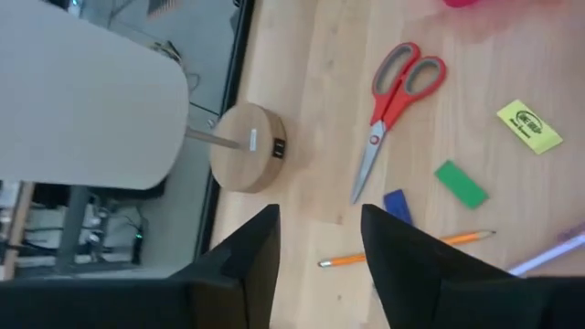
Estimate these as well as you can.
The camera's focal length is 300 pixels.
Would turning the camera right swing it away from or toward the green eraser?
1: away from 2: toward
2

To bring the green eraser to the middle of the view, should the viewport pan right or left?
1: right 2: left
1

